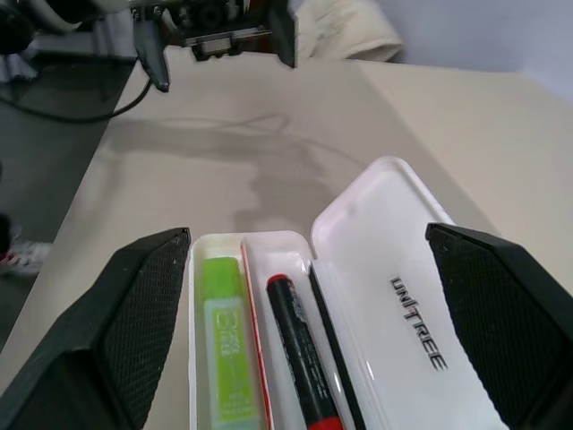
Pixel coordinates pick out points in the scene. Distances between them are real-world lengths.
how far the point at x=108, y=414 from the point at x=517, y=416
Tell me briefly.
Answer: roughly 0.075 m
Is the point at x=108, y=414 nearer to the camera than the point at x=260, y=156, or the other way round? Tell me briefly.
Answer: Should be the point at x=108, y=414.
Where along the depth axis is the point at x=186, y=125, counting from the camera? Answer in a sentence.
Answer: I'd estimate 0.406 m.
Where along the depth axis is the point at x=301, y=295, counting from the camera? Tell me briefly.
Answer: Looks like 0.245 m.
What's the z-distance of the point at x=199, y=349 from the camera? Tell me briefly.
Answer: Maybe 0.202 m.
